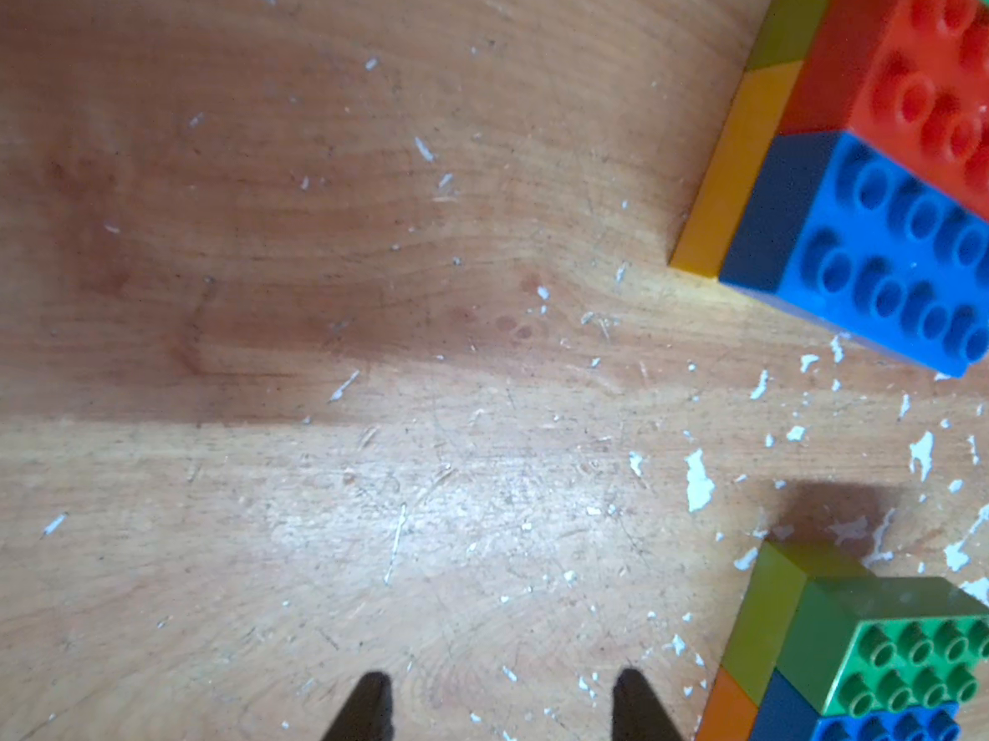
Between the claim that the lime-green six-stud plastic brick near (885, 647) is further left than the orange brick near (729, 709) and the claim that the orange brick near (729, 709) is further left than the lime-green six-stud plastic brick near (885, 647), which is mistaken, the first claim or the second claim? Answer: the first claim
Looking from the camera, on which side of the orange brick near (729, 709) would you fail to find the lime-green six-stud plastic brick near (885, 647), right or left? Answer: left
